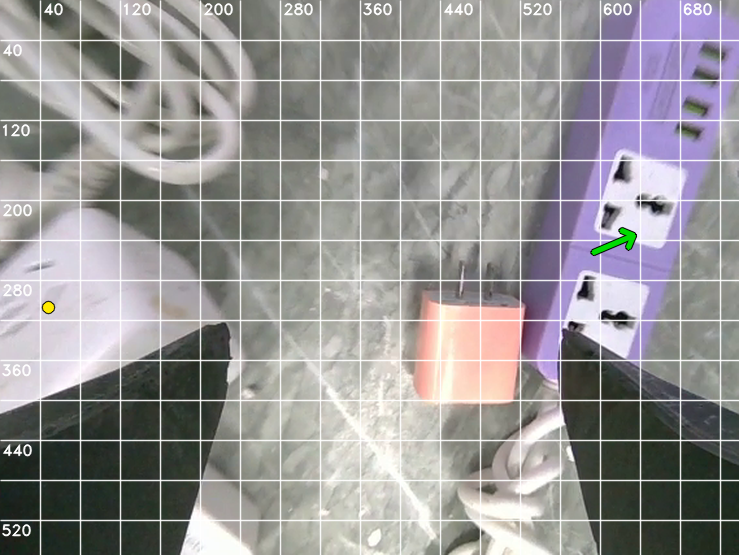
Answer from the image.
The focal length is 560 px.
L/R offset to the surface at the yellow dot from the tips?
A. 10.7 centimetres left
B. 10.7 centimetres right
A. 10.7 centimetres left
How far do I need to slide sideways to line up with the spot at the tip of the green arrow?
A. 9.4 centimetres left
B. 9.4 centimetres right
B. 9.4 centimetres right
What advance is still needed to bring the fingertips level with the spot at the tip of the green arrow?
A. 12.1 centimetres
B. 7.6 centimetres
B. 7.6 centimetres
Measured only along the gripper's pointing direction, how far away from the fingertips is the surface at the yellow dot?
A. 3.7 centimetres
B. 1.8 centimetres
B. 1.8 centimetres
